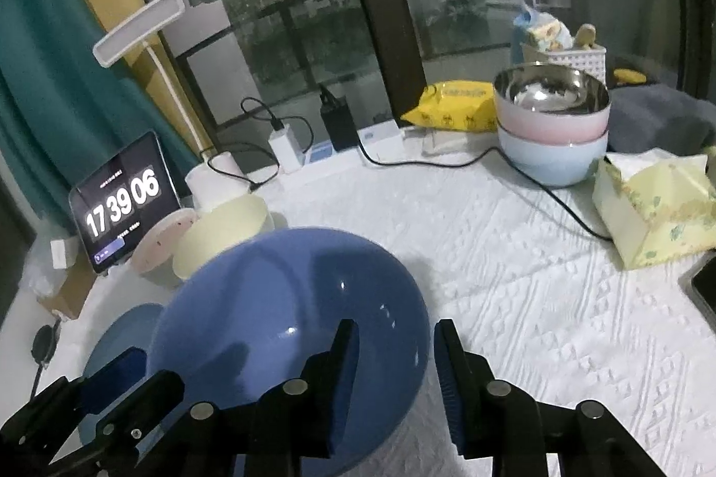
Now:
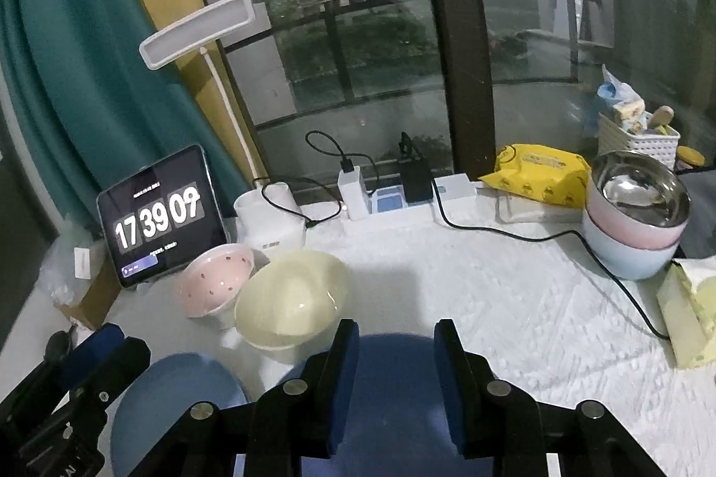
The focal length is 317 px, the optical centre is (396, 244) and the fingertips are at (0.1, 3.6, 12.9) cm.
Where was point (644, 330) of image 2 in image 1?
[581, 234]
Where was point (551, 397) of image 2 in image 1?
[470, 307]
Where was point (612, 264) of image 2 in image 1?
[535, 171]
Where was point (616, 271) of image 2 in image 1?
[542, 178]
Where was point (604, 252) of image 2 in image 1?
[524, 160]
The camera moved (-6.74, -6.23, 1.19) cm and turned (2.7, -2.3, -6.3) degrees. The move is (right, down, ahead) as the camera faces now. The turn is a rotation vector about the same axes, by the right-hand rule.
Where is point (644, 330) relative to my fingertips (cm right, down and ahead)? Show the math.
Match in image 1: (581, 234)
Lens distortion: too large to triangulate
Depth: about 23.0 cm
Right of the camera: about 24.2 cm
Down from the camera: about 8.4 cm
Offset = (right, down, depth) - fingertips = (24.2, 8.4, 23.0) - (0.1, 3.6, 12.9) = (24.1, 4.8, 10.1) cm
Between the fingers? no
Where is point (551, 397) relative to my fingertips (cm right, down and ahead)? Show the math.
Match in image 1: (470, 307)
Lens distortion: too large to triangulate
Depth: about 21.7 cm
Right of the camera: about 12.8 cm
Down from the camera: about 12.6 cm
Offset = (right, down, depth) - fingertips = (12.8, 12.6, 21.7) - (0.1, 3.6, 12.9) = (12.7, 9.0, 8.8) cm
Between the fingers? no
